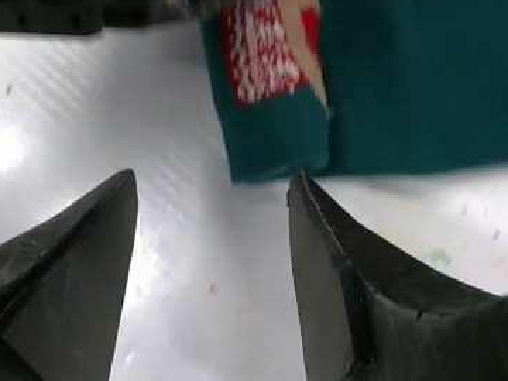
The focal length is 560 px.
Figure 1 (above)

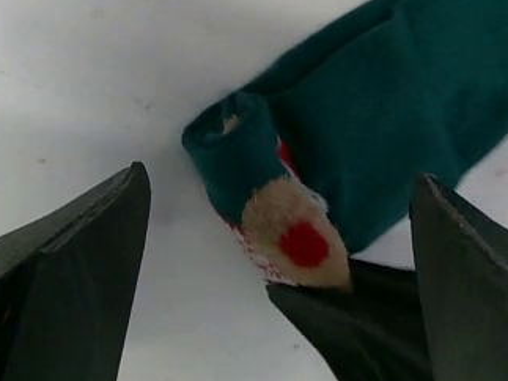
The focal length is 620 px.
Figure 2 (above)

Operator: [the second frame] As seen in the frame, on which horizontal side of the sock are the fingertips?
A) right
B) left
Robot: B
